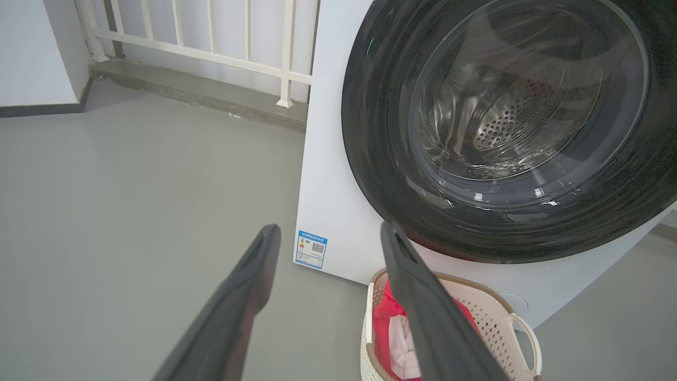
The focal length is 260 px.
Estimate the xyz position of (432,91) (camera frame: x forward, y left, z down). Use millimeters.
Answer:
(363, -135, -130)

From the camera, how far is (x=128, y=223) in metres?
0.61

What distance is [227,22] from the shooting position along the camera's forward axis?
1001 millimetres

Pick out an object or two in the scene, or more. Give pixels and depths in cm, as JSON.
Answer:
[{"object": "door", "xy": [502, 127], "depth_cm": 37.2}, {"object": "washer", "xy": [328, 174], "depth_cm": 45.0}]

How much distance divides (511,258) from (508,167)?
0.468 ft

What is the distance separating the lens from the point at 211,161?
2.907ft

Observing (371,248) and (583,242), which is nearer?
(583,242)

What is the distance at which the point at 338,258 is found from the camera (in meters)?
0.56

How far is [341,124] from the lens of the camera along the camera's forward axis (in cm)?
37.2

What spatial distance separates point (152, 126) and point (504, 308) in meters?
1.26

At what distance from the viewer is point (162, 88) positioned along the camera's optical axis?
1.14m

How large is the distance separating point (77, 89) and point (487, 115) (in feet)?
4.55

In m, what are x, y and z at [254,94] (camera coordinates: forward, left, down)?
(1.186, 0.382, -0.409)

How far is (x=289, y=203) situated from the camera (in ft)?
2.52

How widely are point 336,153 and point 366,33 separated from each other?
0.589 ft

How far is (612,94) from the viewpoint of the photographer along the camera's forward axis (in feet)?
1.00

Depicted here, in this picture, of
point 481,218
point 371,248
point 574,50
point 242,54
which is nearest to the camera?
point 574,50

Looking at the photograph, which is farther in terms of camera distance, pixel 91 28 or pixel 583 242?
pixel 91 28
